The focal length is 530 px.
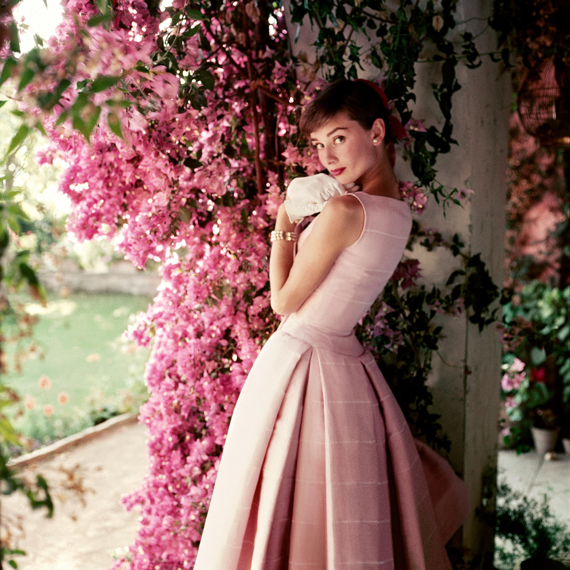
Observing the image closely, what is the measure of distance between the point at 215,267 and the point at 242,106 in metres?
0.55

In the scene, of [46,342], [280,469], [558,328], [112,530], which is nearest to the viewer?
[280,469]

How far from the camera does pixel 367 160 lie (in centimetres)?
142

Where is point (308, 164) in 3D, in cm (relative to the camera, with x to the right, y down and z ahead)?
(7, -38, 166)

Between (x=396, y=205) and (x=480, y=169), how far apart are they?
2.22 feet

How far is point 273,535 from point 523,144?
138 inches

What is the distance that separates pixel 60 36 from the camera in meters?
1.25

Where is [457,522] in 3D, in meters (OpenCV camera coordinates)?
(0.55, 0.76, 1.71)

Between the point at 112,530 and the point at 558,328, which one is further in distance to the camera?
the point at 112,530

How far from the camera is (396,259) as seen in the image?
143 centimetres

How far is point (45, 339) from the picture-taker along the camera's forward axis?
691cm

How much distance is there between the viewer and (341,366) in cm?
141

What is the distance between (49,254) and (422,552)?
1184mm

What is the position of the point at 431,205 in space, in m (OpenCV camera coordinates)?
(0.52, -0.28, 1.91)

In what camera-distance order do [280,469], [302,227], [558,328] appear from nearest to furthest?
[280,469] < [302,227] < [558,328]

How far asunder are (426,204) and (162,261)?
0.96m

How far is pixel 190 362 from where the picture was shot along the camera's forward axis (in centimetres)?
182

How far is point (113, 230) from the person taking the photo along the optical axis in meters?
1.74

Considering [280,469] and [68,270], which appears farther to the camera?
[68,270]

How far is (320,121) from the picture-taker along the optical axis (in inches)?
55.1

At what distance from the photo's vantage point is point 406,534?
1422 millimetres

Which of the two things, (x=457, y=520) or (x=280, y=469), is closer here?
(x=280, y=469)

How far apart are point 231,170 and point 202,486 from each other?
1.06 metres
